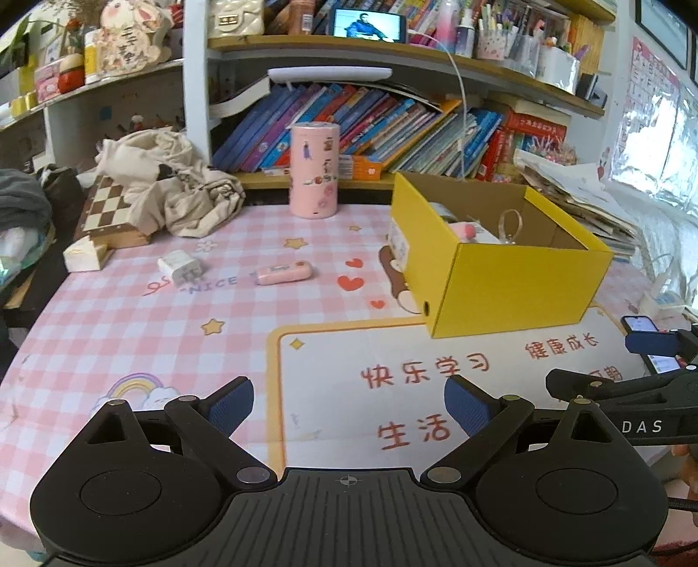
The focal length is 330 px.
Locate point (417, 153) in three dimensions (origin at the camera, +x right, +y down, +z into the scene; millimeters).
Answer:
(149, -328, 661)

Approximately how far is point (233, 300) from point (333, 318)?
12.3 cm

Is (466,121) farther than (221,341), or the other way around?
(466,121)

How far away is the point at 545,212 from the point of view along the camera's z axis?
43.1 centimetres

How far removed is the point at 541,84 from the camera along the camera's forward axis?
502 mm

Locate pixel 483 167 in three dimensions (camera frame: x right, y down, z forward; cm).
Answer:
(32.6, -32.9, 70.6)

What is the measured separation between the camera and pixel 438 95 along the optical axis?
2.099 ft

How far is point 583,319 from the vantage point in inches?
15.50

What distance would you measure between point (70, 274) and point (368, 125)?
2.075 ft

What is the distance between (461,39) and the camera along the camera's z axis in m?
0.460

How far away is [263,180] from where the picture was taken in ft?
1.969

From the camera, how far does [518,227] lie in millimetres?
498

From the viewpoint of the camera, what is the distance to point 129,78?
18.03 inches

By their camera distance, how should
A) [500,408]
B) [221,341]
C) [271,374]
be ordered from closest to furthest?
1. [500,408]
2. [271,374]
3. [221,341]

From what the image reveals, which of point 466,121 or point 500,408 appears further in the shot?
point 466,121

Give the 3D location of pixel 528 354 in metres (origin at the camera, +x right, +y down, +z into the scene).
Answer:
(0.207, 0.061, 0.335)

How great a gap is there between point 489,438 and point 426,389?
0.747 feet

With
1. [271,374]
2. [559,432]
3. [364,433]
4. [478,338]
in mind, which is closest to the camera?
[559,432]

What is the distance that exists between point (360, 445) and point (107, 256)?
1.598 ft

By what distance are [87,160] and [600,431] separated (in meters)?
1.023

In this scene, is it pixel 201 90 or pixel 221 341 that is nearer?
pixel 221 341

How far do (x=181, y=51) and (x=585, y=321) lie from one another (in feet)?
2.821

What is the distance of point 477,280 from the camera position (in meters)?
0.301
